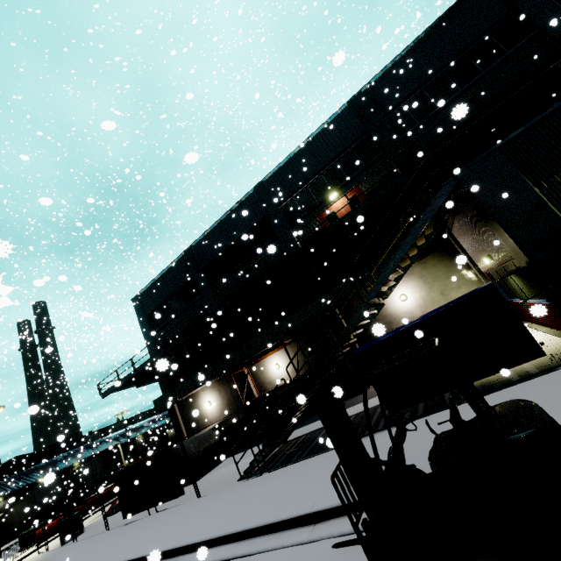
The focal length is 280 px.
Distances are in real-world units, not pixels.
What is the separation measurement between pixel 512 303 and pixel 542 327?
2.38 meters

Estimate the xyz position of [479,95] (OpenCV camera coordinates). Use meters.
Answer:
(9.93, -9.27, 14.03)

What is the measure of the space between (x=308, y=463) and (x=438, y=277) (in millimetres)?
11178

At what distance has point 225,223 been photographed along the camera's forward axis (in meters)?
21.6

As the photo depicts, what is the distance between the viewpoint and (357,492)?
3760 mm

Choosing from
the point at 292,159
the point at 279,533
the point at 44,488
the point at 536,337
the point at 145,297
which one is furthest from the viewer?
the point at 44,488

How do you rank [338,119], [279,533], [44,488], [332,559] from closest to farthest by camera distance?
[332,559] → [279,533] → [338,119] → [44,488]

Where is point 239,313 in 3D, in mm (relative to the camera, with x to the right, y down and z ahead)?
(-2940, 2371, 20234)

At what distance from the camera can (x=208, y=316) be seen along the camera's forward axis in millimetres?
17703

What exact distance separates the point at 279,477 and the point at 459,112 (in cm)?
932

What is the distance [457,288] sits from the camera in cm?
1407

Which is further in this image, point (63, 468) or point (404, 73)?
point (63, 468)

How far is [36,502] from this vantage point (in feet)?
107

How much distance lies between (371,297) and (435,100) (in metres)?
13.4

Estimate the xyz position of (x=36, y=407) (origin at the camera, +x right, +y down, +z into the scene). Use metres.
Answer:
(-2.35, 1.22, 2.70)

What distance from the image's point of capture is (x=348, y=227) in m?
15.2

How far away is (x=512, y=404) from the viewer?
3.42 meters

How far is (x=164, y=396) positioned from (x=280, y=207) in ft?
56.0

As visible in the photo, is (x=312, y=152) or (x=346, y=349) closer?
(x=346, y=349)

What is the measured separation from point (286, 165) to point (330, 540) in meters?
19.0

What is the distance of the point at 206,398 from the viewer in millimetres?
21656

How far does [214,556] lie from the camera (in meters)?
6.02

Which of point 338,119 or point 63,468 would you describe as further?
point 63,468
